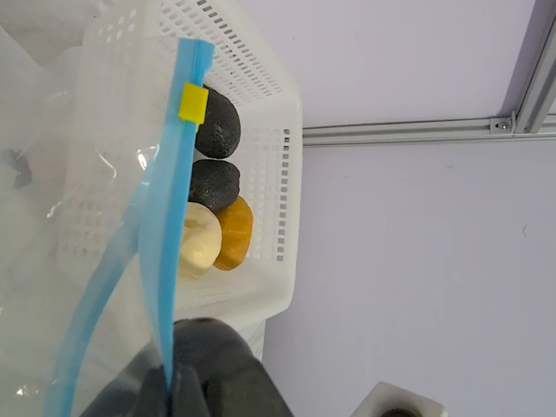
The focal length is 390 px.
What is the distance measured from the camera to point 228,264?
1.533 ft

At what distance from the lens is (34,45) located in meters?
0.248

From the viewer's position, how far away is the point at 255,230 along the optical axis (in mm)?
538

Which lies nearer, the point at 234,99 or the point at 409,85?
the point at 234,99

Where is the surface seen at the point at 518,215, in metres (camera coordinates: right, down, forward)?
(0.367, 0.004, 0.767)

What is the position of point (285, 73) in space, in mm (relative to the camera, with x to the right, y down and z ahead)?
(4, -155, 490)

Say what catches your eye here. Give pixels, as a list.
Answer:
- blue zipper [166,218]

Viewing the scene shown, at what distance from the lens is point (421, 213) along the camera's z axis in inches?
31.51

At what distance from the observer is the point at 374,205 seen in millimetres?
821

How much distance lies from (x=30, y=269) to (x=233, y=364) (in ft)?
0.721

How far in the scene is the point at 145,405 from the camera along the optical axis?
8.0cm

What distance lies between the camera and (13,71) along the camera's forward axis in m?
0.233

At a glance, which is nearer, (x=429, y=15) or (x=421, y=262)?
(x=429, y=15)

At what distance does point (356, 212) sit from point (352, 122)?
16.3cm

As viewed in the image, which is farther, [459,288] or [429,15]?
[459,288]

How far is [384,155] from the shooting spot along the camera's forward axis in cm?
83.3

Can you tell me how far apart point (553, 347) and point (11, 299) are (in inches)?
29.81

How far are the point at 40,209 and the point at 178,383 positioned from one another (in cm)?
23.7
